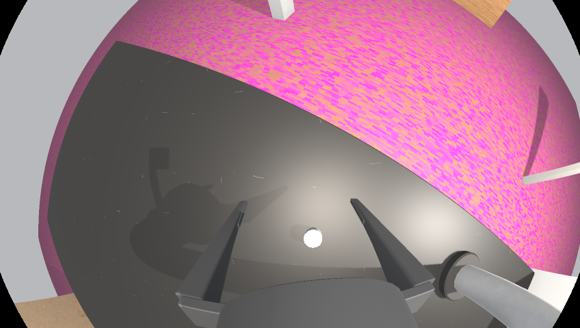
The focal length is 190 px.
**Question:** how far away is pixel (101, 71) from the camera in this shot
Give it in cm.
**Answer:** 45.9 centimetres

**Question:** How far are the cylinder located at (312, 237) and pixel (290, 242) from each other, in cm?
**Answer:** 4.3 centimetres

**Question:** Need the closer of the cylinder located at (312, 237) and pixel (271, 172) to the camera.
**Answer:** the cylinder located at (312, 237)

**Question:** Pick the farther one: pixel (290, 242) or pixel (326, 24).
**Answer:** pixel (326, 24)

**Question:** What is the distance between the camera and pixel (273, 59), in cm?
**Answer:** 103.3 centimetres

**Question:** Estimate depth: pixel (216, 96). Give it in cm.
**Answer:** 32.2 centimetres

**Question:** Estimate, in the real 3D scene, the distance from pixel (101, 71) to pixel (273, 59). Give it in cm.
**Answer:** 92.9 centimetres

**Question:** I need the actual distance from pixel (192, 178) to pixel (271, 172), not the on-screen one. Give it in cm.
**Answer:** 13.9 centimetres

